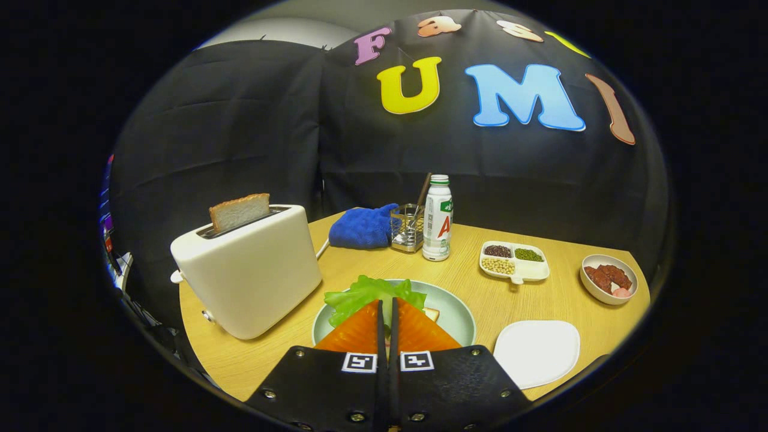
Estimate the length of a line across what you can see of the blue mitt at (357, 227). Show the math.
True size ≈ 16.2 cm
Opposite edges: (329, 229), (390, 225)
Size in the image = √((390 − 329)² + (229 − 225)²) = 61 px
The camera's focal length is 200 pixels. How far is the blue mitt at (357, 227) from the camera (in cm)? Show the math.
Distance = focal length × true size / size in the image = 200 × 16.2 / 61 = 53.1 cm
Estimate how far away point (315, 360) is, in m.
0.057
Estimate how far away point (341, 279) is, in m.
0.364
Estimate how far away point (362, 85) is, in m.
0.676
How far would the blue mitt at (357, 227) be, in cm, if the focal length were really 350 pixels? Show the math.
Distance = focal length × true size / size in the image = 350 × 16.2 / 61 = 93.0 cm
